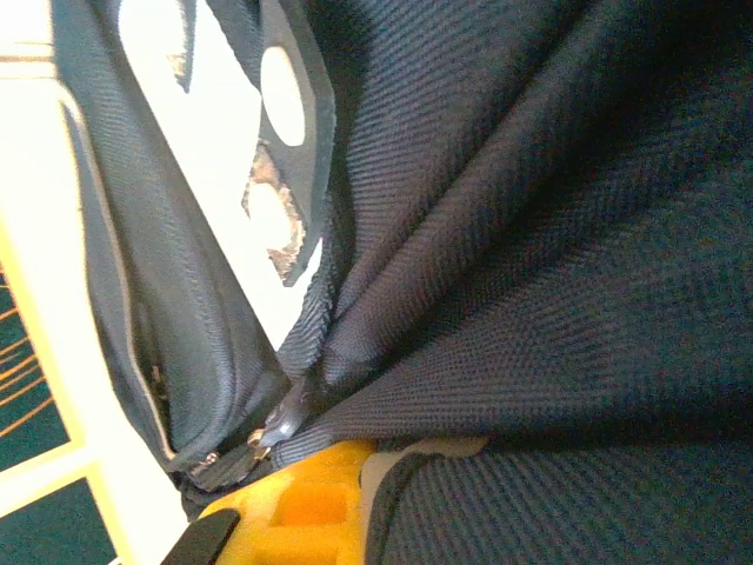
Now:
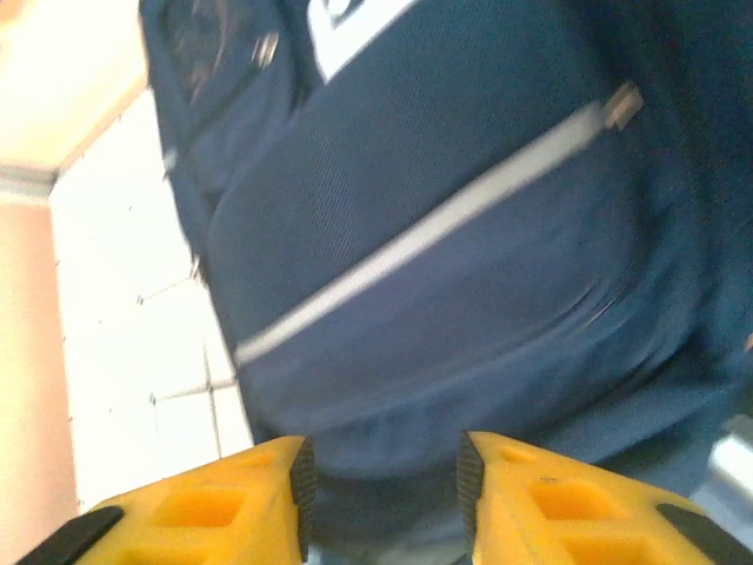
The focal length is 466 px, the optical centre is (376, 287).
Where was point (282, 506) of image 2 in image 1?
on the gripper
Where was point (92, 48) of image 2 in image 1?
out of view
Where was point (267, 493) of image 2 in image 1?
on the gripper
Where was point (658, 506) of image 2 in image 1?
on the gripper
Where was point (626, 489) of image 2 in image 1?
on the gripper
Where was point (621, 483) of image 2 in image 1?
on the gripper
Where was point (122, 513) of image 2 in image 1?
on the gripper
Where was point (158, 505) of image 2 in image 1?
on the gripper
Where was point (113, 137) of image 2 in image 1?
out of view
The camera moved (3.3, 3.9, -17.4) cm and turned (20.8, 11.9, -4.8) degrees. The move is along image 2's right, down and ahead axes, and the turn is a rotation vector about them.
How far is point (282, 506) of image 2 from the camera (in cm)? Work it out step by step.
In image 1: it moves with the camera, so can't triangulate
Estimated depth ~ 7.5 cm
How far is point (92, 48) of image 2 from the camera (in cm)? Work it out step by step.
In image 1: out of view, so can't triangulate
Estimated depth ~ 42.7 cm
